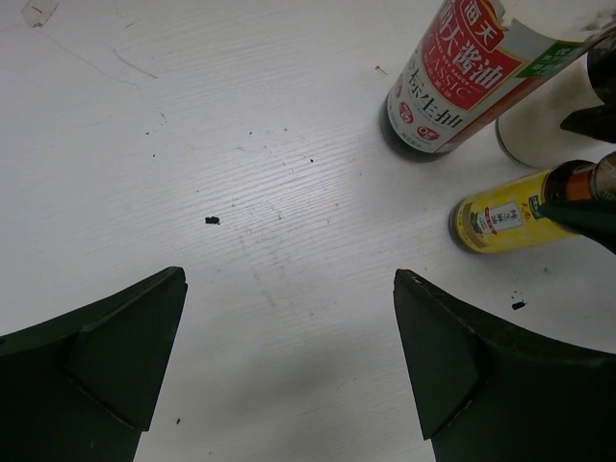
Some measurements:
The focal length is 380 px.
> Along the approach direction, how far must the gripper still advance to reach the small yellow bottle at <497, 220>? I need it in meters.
0.067 m
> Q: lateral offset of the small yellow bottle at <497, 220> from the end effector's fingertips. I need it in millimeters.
right by 121 mm
